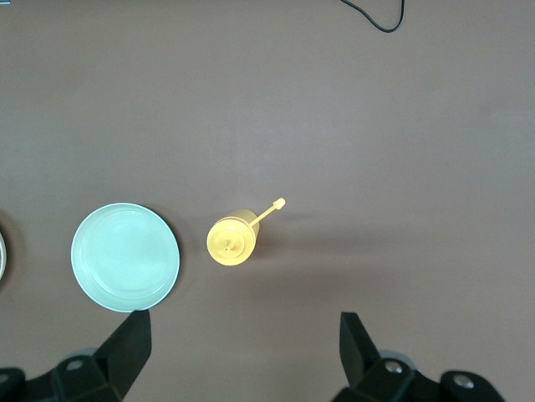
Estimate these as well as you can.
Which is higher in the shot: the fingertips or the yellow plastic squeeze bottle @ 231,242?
The yellow plastic squeeze bottle @ 231,242.
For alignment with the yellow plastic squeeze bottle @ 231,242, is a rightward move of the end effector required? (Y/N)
N.
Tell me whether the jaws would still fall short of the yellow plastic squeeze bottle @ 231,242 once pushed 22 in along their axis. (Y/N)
N.
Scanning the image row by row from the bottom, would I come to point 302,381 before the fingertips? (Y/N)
Y.
